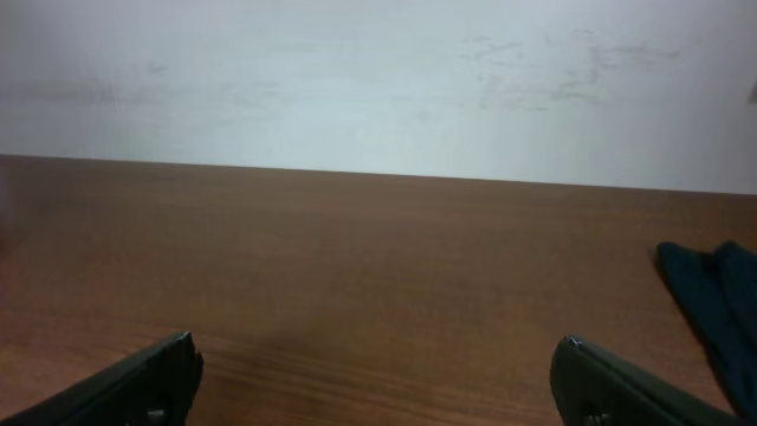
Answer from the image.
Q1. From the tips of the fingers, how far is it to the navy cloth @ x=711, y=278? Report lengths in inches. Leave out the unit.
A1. 17.0

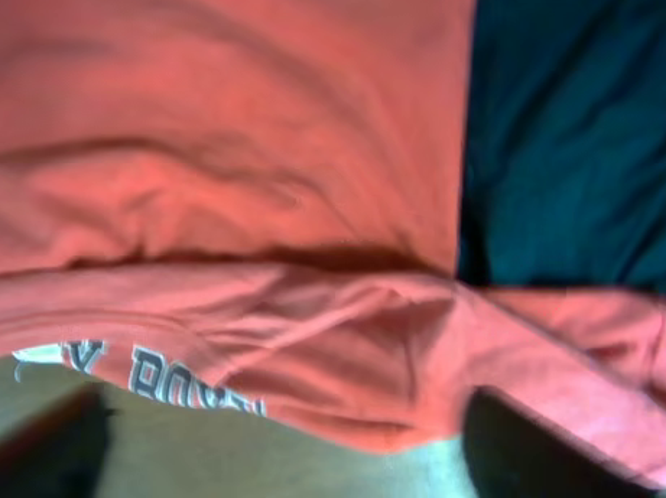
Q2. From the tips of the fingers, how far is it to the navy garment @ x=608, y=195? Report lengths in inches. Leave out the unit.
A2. 11.1

